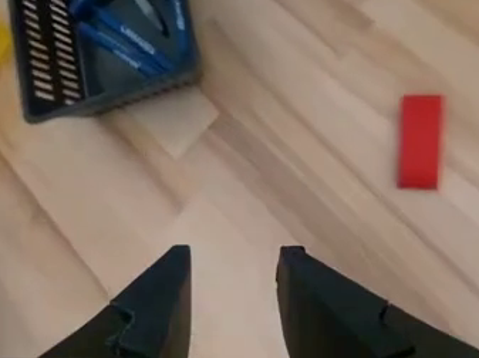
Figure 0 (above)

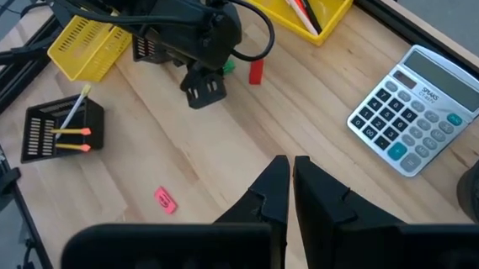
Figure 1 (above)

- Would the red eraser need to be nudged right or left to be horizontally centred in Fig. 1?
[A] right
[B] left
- A
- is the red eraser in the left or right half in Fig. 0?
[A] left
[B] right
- B
